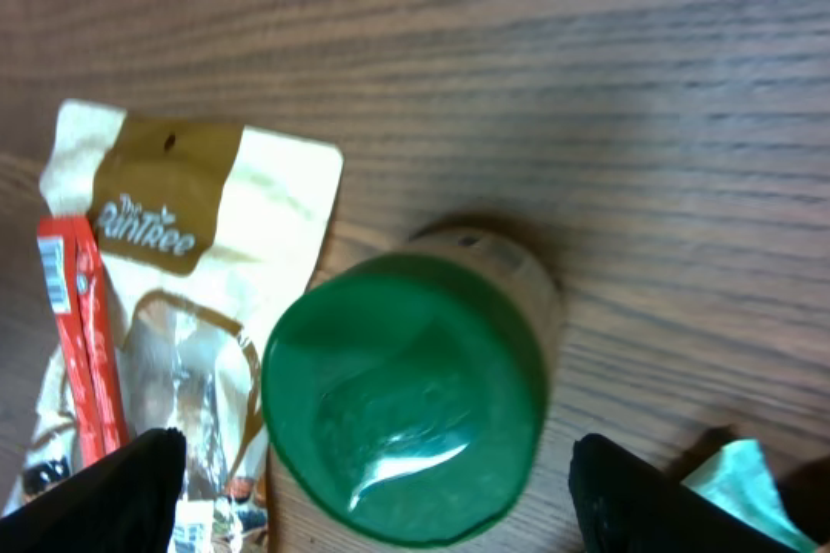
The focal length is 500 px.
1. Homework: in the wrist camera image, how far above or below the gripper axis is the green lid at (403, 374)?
0.4 inches up.
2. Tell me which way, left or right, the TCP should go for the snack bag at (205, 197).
Left.
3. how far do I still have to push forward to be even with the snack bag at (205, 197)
Approx. 4.9 inches.
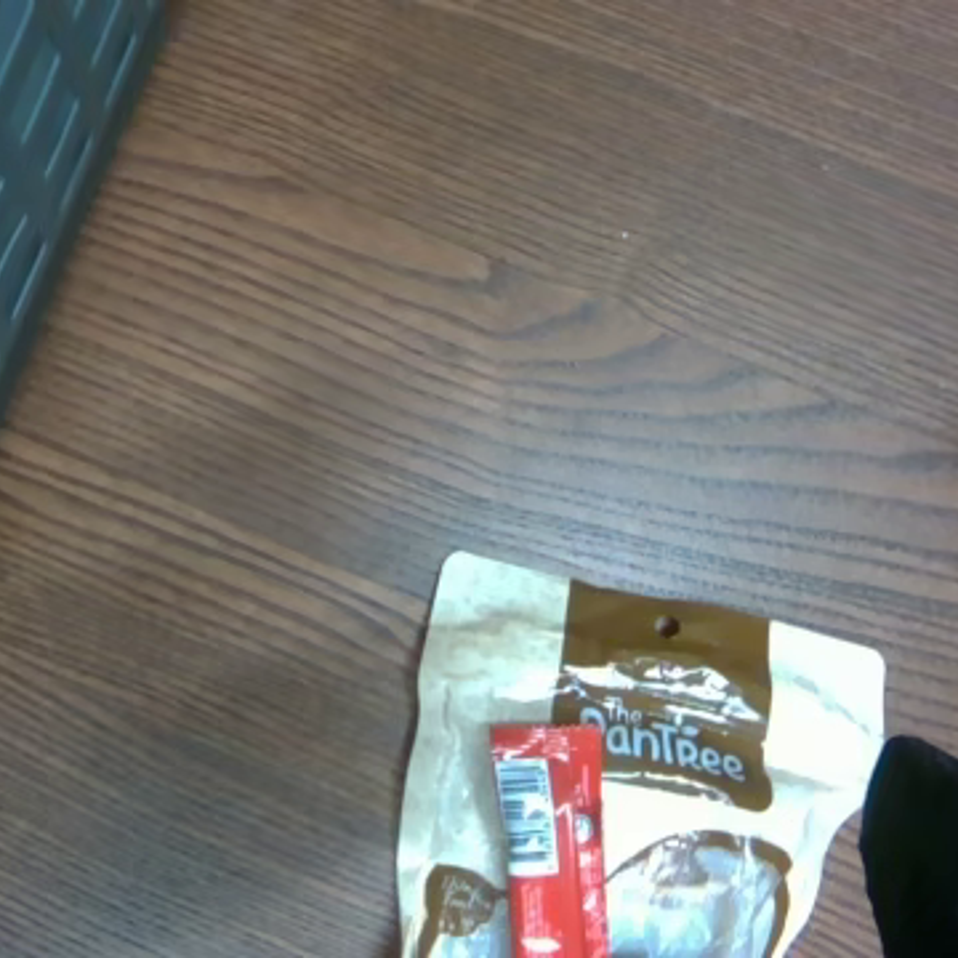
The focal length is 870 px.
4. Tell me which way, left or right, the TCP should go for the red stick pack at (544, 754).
Right.
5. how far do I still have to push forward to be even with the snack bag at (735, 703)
Approx. 5.8 inches.
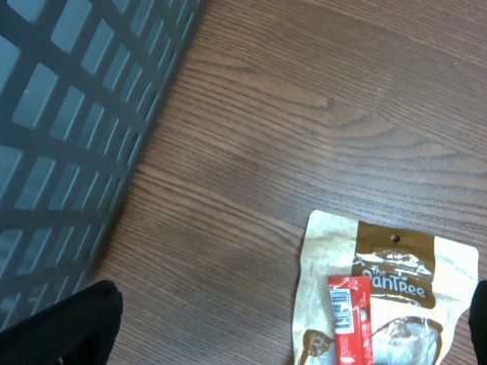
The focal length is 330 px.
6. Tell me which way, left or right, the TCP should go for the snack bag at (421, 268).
Right.
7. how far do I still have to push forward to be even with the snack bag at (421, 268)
Approx. 5.8 inches.
